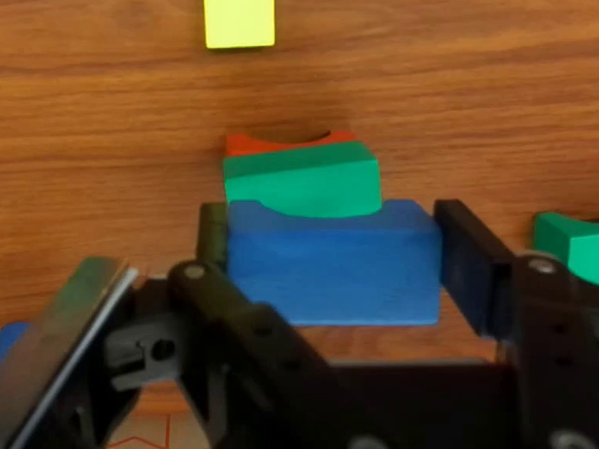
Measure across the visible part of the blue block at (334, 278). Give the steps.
Physical size ≈ 3.0 cm
Edges: (334, 219), (334, 324)
Apparent size = 324 - 219 = 105 px
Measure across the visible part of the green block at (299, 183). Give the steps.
Physical size ≈ 4.8 cm
Edges: (226, 192), (380, 175)
Apparent size = sqrt((380 - 226)^2 + (192 - 175)^2) = 155 px
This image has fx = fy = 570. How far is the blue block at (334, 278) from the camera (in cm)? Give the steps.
Depth = focal length * physical size / apparent size = 570 * 3.0 / 105 = 16.3 cm
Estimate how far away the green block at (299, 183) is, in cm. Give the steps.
Depth = focal length * physical size / apparent size = 570 * 4.8 / 155 = 17.7 cm
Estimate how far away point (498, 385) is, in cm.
9.0
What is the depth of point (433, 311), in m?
0.159
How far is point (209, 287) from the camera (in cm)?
11.4
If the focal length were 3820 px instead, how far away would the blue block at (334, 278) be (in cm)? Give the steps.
Depth = focal length * physical size / apparent size = 3820 * 3.0 / 105 = 109.1 cm
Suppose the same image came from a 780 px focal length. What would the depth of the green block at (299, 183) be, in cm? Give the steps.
Depth = focal length * physical size / apparent size = 780 * 4.8 / 155 = 24.2 cm
